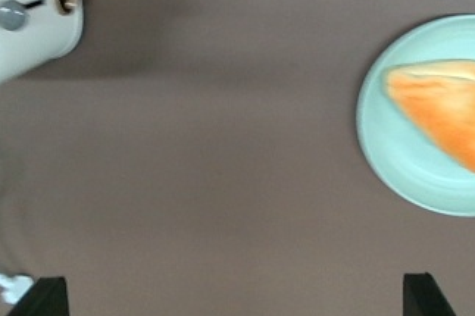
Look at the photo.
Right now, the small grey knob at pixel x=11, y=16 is 34.7 centimeters from the gripper tips.
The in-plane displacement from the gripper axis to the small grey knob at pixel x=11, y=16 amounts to 19.3 centimeters to the left and 6.3 centimeters up.
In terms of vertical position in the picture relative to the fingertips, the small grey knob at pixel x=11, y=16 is further up.
